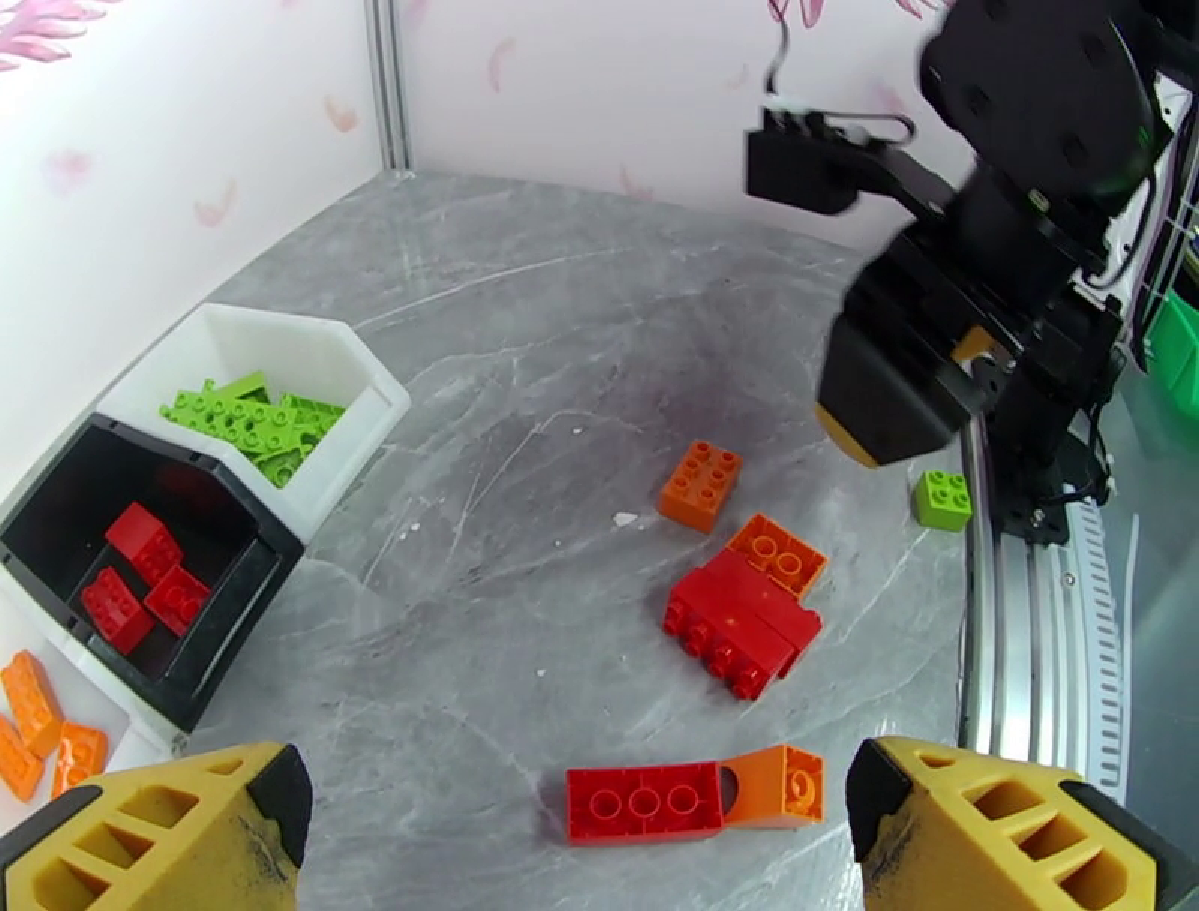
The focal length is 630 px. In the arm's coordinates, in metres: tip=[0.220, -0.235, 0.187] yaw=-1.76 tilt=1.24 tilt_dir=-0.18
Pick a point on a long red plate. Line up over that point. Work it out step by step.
Long red plate: pixel (646, 802)
Where the gripper would land: (590, 884)
Error right in the picture ≈ 0.024 m
Error up in the picture ≈ 0.034 m
Picture right, in the arm's axes = (cos(yaw), sin(yaw)) = (cos(-1.76), sin(-1.76)) = (-0.188, -0.982)
Picture up, in the arm's axes = (-sin(yaw), cos(yaw)) = (0.982, -0.188)
Move = error right × picture right + error up × picture up = 0.024 × (-0.188, -0.982) + 0.034 × (0.982, -0.188) = (0.029, -0.030) m
New position = tip + move = (0.220, -0.235) + (0.029, -0.030) = (0.249, -0.265) m
Length of the move = √(0.029² + (-0.030)²) = 0.042 m
Already lined up (within 0.02 m)? 0.042 ≥ 0.02, so no
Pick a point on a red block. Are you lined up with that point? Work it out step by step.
Red block: pixel (738, 624)
Where the gripper would land: (590, 884)
Error right in the picture ≈ 0.068 m
Error up in the picture ≈ 0.112 m
Picture right, in the arm's axes = (cos(yaw), sin(yaw)) = (cos(-1.76), sin(-1.76)) = (-0.188, -0.982)
Picture up, in the arm's axes = (-sin(yaw), cos(yaw)) = (0.982, -0.188)
Move = error right × picture right + error up × picture up = 0.068 × (-0.188, -0.982) + 0.112 × (0.982, -0.188) = (0.097, -0.088) m
New position = tip + move = (0.220, -0.235) + (0.097, -0.088) = (0.317, -0.323) m
Length of the move = √(0.097² + (-0.088)²) = 0.131 m
Lined up (within 0.02 m)? 0.131 ≥ 0.02, so no
